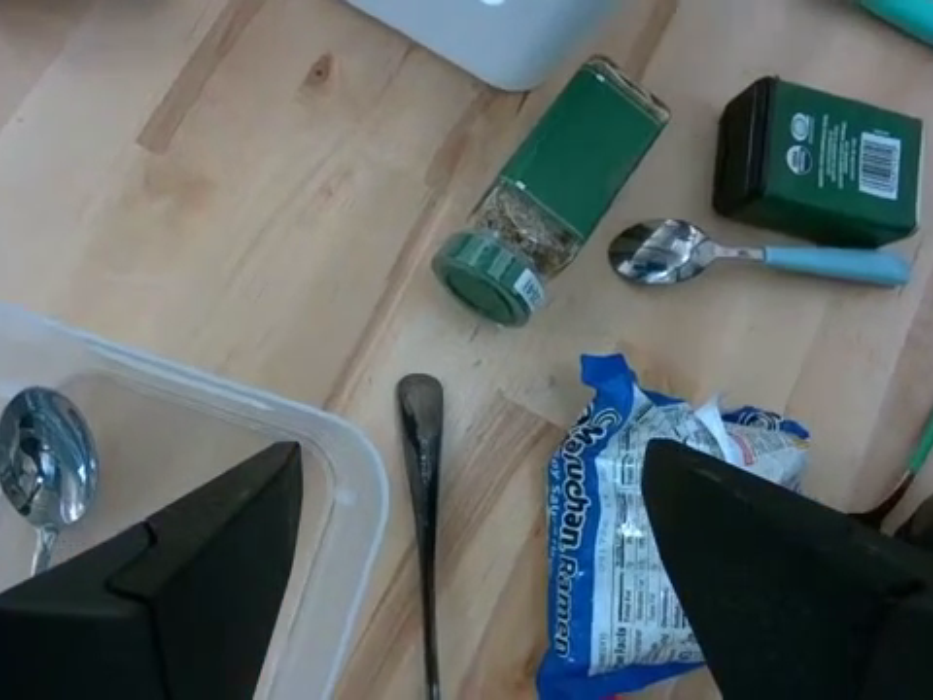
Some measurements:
Does a 3 centimetres opening suffice to grasp the green box at (x=821, y=154) across its width? True or false? False
Can u tell how long the green box at (x=821, y=154) is 9.0 centimetres
Which is more close to camera, the green box at (x=821, y=154) or the green spice jar at (x=539, y=212)? The green spice jar
What's the z-distance of the metal spoon at (x=47, y=450) from the camera? 20.7 centimetres
